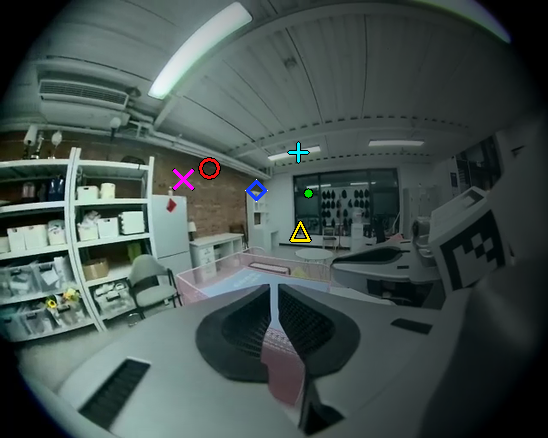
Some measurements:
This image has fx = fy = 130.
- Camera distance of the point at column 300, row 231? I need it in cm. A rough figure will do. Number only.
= 466
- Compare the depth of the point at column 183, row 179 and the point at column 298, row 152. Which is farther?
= point at column 298, row 152
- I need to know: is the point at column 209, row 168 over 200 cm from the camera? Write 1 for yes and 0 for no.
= 1
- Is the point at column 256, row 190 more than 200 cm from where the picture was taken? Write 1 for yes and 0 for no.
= 1
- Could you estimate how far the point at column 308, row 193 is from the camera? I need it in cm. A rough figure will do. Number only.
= 446
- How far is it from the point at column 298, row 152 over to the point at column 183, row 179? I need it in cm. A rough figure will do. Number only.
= 249
